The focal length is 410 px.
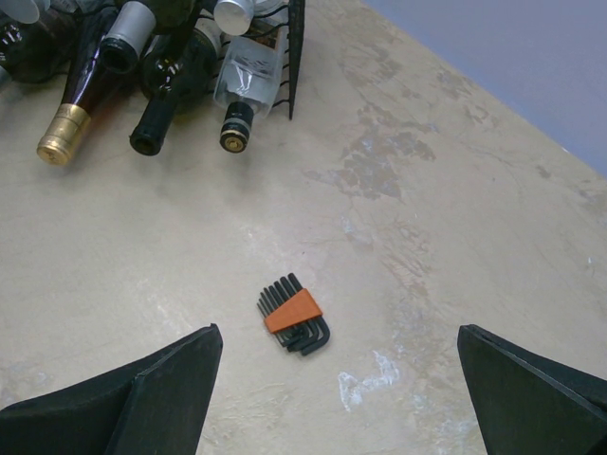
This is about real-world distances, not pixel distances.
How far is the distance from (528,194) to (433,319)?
0.229 metres

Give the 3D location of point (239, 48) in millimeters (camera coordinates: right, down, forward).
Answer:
(-73, -206, 486)

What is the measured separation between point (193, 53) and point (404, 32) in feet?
1.249

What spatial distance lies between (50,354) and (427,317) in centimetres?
33.3

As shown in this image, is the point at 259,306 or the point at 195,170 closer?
the point at 259,306

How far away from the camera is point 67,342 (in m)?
0.368

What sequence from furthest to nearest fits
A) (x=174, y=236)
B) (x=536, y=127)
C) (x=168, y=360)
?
(x=536, y=127)
(x=174, y=236)
(x=168, y=360)

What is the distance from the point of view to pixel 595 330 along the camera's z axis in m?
0.392

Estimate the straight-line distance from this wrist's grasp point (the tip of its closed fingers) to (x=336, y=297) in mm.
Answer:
260

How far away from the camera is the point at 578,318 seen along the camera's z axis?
0.398 m

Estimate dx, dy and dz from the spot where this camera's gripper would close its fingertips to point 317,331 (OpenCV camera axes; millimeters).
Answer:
(0, 56, 226)

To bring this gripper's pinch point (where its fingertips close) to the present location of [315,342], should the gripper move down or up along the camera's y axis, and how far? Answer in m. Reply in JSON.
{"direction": "down", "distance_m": 0.065}

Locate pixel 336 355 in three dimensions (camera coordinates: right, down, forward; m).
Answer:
(0.030, 0.116, 0.369)

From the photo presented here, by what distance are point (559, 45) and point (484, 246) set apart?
30.1 centimetres

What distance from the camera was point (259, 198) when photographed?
467 mm

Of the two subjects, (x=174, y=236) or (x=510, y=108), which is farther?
(x=510, y=108)

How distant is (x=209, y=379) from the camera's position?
0.135 meters

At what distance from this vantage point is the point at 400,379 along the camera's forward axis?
1.176 feet

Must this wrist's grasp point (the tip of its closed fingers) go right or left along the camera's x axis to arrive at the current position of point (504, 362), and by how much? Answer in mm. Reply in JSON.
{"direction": "right", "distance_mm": 39}

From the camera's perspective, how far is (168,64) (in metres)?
0.471

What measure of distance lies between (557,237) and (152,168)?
0.477 m

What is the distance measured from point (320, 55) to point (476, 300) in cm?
43.6

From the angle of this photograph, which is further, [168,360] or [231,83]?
[231,83]

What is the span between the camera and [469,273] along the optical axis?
1.392 feet

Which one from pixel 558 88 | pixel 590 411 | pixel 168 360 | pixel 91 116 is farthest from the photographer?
pixel 558 88

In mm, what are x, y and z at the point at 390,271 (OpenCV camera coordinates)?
(91, 46, 421)

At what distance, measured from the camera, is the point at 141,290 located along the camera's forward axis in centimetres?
39.8
